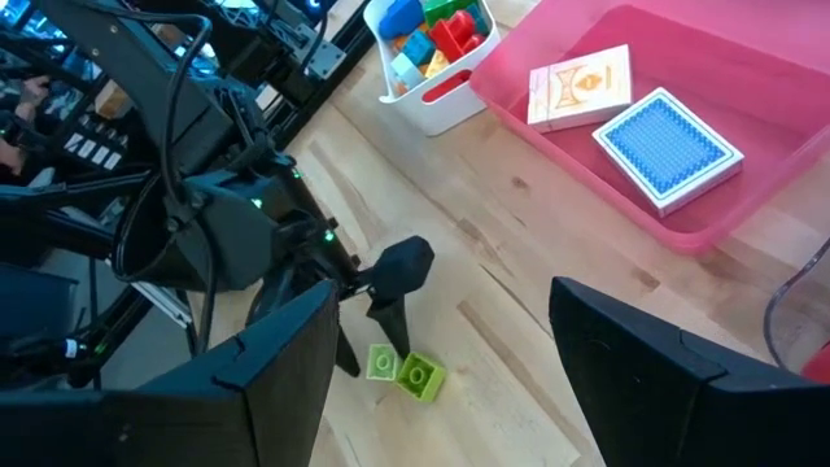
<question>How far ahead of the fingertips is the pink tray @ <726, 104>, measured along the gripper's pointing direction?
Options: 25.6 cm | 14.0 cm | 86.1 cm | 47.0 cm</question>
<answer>25.6 cm</answer>
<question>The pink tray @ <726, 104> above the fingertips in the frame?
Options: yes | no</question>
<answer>yes</answer>
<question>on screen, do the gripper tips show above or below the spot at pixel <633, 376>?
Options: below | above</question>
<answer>above</answer>
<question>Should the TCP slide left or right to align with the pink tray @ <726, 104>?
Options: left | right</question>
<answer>right</answer>
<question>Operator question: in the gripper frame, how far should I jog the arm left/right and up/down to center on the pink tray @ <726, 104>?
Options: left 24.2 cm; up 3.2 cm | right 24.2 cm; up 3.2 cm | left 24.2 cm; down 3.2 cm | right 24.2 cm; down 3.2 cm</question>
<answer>right 24.2 cm; up 3.2 cm</answer>
